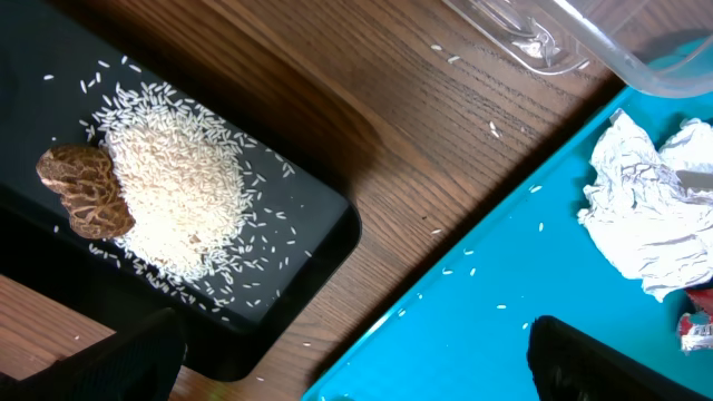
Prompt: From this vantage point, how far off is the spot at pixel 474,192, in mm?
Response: 235 millimeters

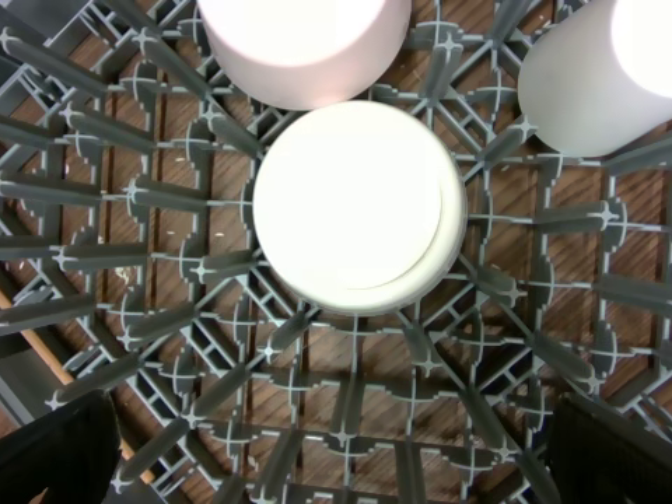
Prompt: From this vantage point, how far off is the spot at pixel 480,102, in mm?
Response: 283 millimeters

